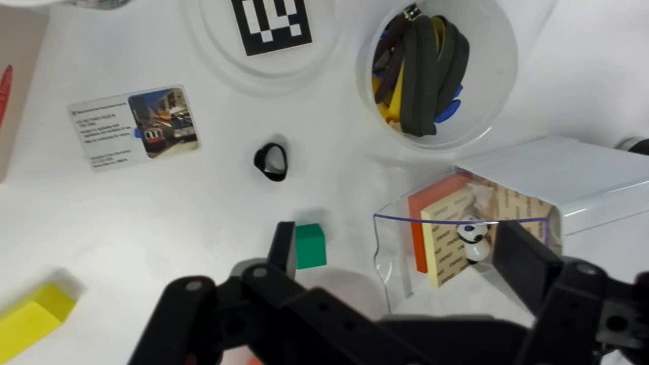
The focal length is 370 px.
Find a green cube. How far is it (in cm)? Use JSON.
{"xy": [311, 246], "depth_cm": 32.8}
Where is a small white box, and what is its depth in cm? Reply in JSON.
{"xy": [588, 177], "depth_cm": 27.3}
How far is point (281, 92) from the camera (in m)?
0.31
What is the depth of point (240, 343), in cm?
11.5
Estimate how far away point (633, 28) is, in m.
0.37
